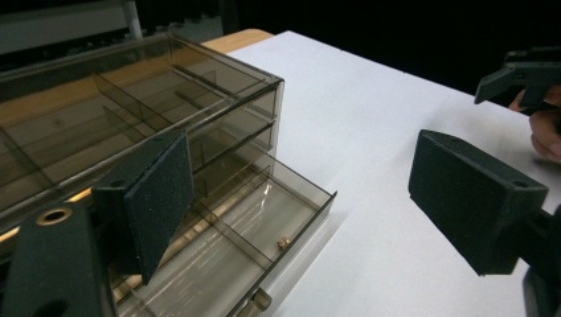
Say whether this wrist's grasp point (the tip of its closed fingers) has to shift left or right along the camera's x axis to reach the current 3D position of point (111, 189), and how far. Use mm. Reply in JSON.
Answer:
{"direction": "left", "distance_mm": 48}

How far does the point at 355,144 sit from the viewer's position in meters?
0.34

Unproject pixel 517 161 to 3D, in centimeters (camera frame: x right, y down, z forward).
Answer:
(28.5, 0.4, 34.2)

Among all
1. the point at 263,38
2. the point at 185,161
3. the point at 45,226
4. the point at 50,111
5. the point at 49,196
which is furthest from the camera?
the point at 263,38

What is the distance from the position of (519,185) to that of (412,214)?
0.22 meters

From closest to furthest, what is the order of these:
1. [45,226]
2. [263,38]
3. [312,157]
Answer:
[45,226], [312,157], [263,38]

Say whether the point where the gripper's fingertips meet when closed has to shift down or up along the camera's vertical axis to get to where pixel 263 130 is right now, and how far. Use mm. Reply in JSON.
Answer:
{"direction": "up", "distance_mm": 25}

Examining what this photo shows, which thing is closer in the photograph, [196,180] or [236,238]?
[196,180]

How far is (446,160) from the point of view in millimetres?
86

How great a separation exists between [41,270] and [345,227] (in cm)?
22.7

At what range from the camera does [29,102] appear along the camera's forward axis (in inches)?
7.84

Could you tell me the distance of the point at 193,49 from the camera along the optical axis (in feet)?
0.81

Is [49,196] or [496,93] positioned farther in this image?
[496,93]

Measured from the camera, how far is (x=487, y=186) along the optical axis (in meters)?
0.07

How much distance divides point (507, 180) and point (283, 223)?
191 millimetres

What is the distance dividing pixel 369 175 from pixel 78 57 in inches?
10.92

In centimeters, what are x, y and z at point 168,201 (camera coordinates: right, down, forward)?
(-3.3, 1.3, 8.4)

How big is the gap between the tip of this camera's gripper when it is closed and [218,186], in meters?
0.12

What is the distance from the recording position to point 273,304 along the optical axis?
0.20 meters

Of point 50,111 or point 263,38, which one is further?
point 263,38

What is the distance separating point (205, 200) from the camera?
0.693 feet

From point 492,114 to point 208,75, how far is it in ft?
1.35

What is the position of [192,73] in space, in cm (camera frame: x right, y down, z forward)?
(-8.0, -7.8, 26.1)

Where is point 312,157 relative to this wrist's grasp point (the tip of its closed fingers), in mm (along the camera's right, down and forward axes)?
(25, -3, 202)

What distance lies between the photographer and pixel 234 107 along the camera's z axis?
18.5cm

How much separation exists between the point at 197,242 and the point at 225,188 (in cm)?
4.7

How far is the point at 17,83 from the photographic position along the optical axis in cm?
19.0
